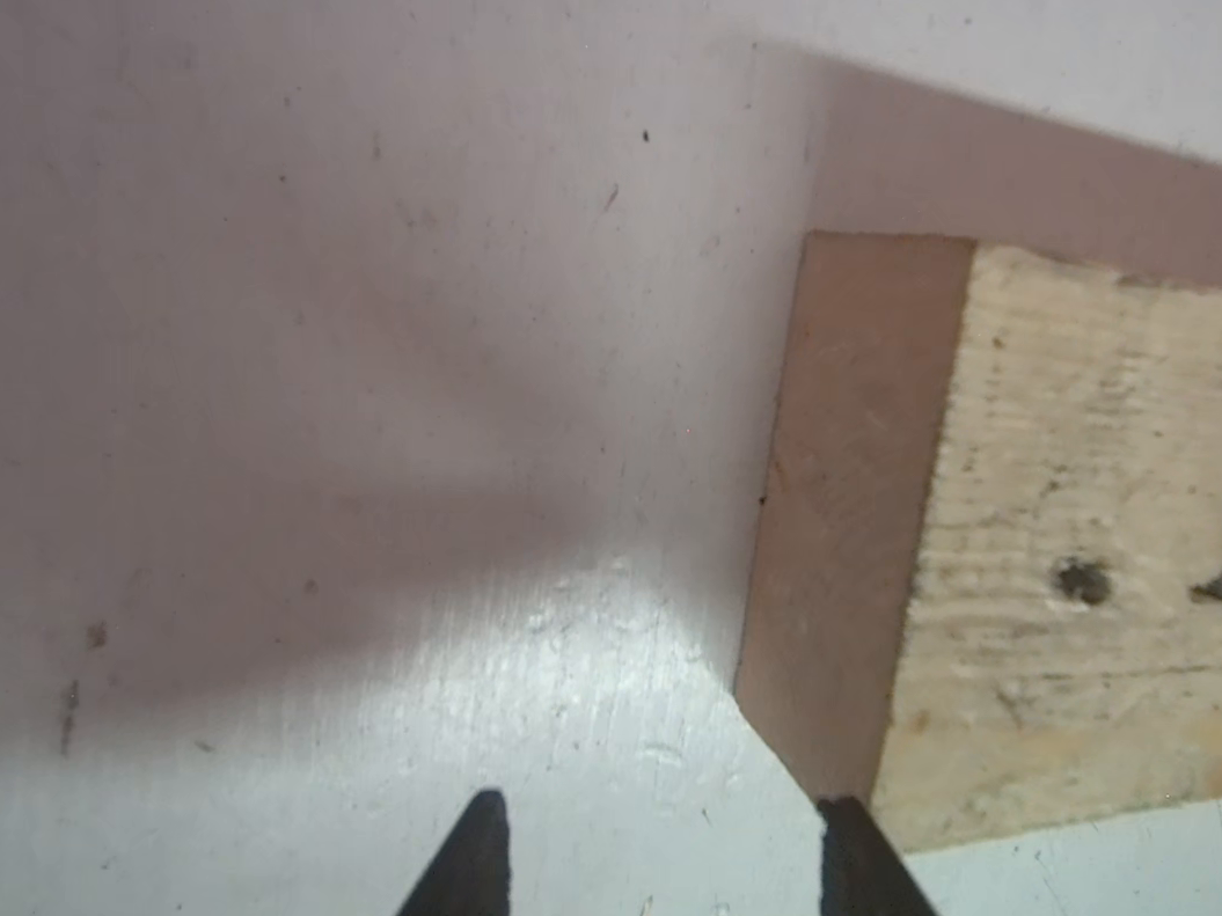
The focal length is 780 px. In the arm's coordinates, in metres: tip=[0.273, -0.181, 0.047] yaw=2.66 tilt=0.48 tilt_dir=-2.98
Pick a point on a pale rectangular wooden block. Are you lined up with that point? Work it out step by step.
Pale rectangular wooden block: at (1143, 432)
Where the gripper would land: (573, 686)
Error right in the image: about 0.073 m
Error up in the image: about 0.042 m
Image right, in the arm's axes = (cos(yaw), sin(yaw)) = (cos(2.66), sin(2.66)) = (-0.886, 0.463)
Image up, in the arm's axes = (-sin(yaw), cos(yaw)) = (-0.463, -0.886)
Move = error right * image right + error up * image up = 0.073 * (-0.886, 0.463) + 0.042 * (-0.463, -0.886) = (-0.084, -0.003) m
New position = tip + move = (0.273, -0.181) + (-0.084, -0.003) = (0.189, -0.184) m
Length of the move = sqrt((-0.084)^2 + (-0.003)^2) = 0.084 m
Lined up (within 0.02 m)? 0.084 >= 0.02, so no
